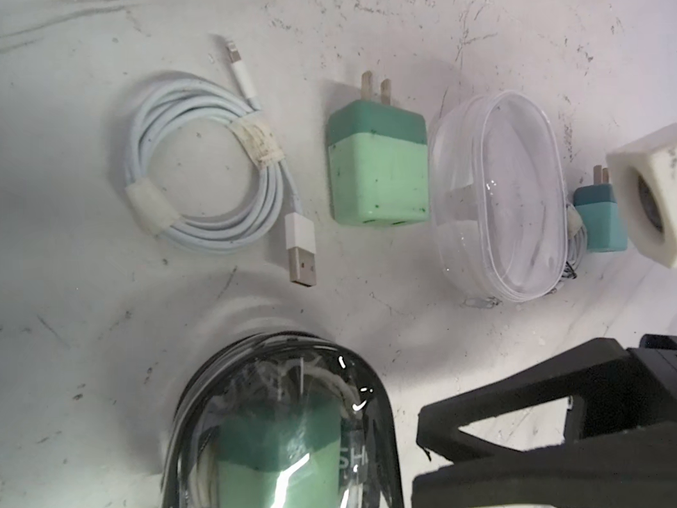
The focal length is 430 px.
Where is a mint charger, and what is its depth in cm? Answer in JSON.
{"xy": [376, 171], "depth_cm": 17.9}
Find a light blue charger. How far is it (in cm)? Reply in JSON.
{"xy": [599, 223], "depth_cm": 32.3}
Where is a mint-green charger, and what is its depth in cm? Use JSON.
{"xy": [275, 496], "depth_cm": 13.0}
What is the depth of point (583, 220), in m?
0.329
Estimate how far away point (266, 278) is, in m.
0.175
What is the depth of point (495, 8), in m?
0.280
